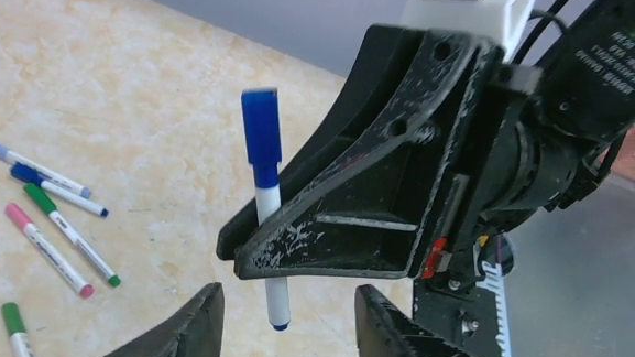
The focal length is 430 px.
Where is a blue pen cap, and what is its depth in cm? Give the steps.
Location: (259, 103)
Opposite edges: (258, 89), (266, 188)
Apparent size = sqrt((266 - 258)^2 + (188 - 89)^2) = 99 px
Real size: about 3.4 cm
Depth = focal length * real size / apparent size = 430 * 3.4 / 99 = 14.8 cm
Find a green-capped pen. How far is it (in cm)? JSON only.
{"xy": [34, 191], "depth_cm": 43.0}
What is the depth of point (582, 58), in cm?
19.7
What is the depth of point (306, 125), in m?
0.61
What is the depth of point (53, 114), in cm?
49.5
